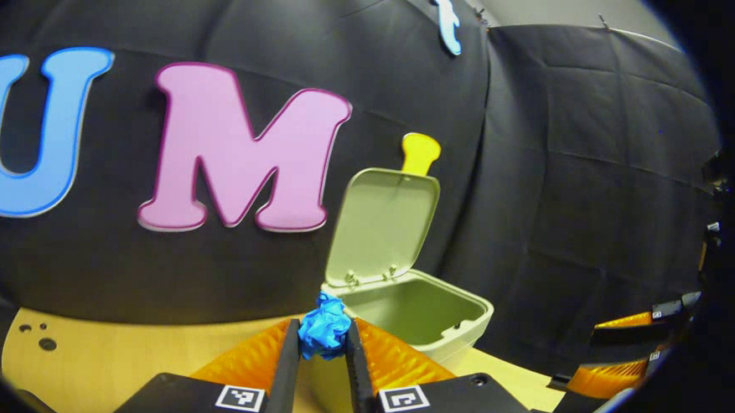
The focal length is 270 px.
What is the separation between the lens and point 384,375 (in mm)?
79

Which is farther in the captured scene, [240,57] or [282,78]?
[282,78]

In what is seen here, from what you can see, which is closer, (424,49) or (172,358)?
(172,358)

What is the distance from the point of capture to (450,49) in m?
0.729

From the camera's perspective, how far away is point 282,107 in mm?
419

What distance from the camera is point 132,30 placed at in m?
0.194

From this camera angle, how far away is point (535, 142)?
82.7 centimetres

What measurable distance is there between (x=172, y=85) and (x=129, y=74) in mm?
77

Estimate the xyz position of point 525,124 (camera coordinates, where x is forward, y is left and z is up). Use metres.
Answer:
(0.849, -0.613, 0.338)

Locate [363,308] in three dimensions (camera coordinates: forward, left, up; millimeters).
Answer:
(444, 2, -204)

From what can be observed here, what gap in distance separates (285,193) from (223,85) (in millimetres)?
245

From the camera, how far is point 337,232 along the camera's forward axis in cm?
36.2

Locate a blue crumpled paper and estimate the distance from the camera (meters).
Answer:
(323,332), 0.119 meters

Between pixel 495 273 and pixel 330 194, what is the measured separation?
2.330ft

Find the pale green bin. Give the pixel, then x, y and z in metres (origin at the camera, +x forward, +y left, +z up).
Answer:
(420,312), at (0.462, -0.106, -0.222)

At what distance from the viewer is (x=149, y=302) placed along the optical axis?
1.182 ft

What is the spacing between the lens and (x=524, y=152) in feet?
2.800

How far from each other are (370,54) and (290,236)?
1.602 ft
